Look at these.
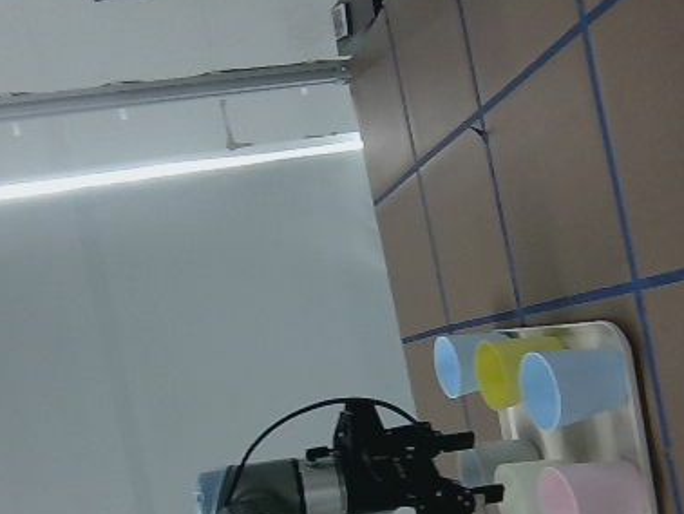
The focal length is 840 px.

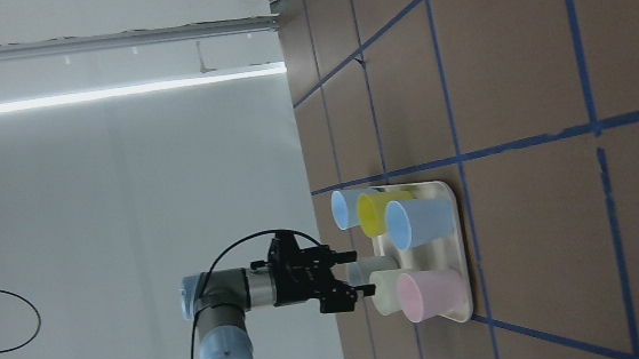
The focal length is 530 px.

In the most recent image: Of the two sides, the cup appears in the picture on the right.
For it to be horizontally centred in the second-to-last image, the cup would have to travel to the left.
